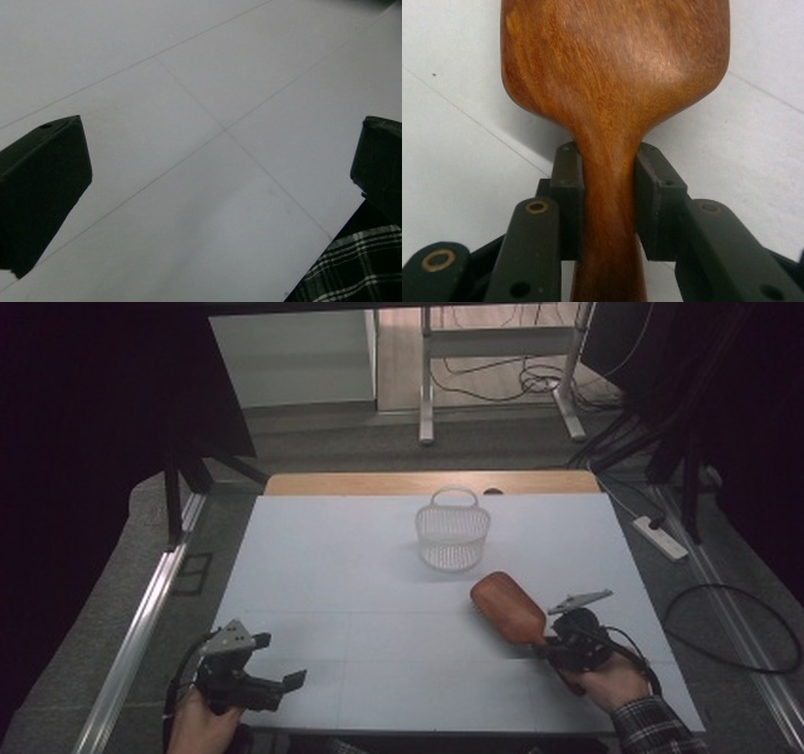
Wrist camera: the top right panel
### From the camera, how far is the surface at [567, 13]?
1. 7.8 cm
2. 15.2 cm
1

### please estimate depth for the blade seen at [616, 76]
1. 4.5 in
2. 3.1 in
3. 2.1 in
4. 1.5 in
2

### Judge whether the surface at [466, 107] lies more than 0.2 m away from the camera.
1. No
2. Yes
1

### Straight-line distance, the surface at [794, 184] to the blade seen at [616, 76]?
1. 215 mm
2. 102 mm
2

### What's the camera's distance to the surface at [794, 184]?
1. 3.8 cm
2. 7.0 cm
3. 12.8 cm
3

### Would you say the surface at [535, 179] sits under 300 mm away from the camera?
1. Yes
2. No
1

